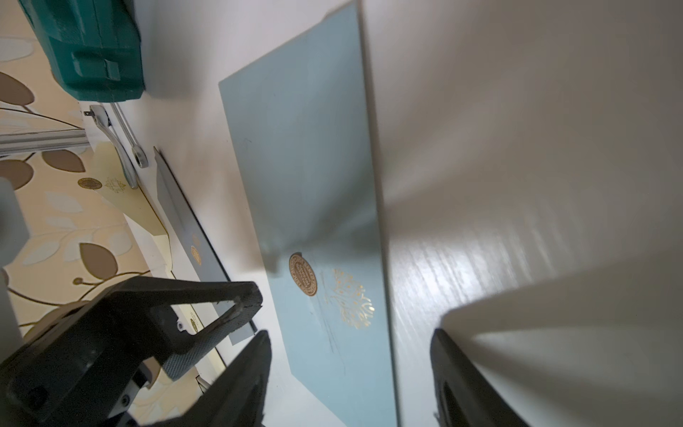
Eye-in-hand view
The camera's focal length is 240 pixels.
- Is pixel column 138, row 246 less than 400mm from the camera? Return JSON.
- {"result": false}
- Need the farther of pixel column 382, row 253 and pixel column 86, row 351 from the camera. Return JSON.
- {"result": "pixel column 86, row 351"}
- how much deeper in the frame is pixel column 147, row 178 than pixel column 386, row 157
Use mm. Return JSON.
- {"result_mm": 259}
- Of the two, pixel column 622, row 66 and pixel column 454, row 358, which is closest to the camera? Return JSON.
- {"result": "pixel column 622, row 66"}
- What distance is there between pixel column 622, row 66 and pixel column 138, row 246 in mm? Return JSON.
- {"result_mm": 973}
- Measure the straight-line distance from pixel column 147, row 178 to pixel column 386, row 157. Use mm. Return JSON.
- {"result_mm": 402}
